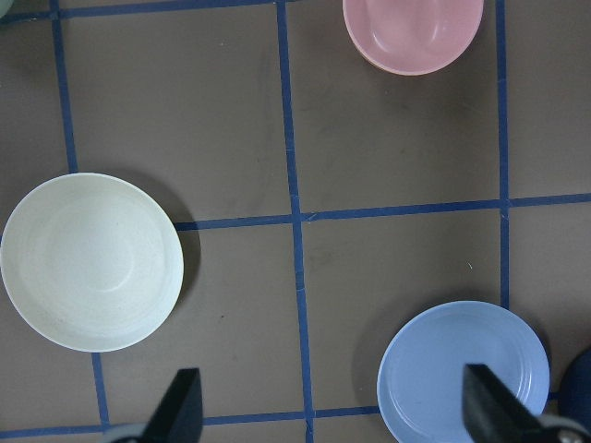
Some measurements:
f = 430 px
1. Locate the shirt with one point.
shirt not visible
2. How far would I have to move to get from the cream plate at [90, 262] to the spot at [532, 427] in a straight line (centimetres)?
48.2 cm
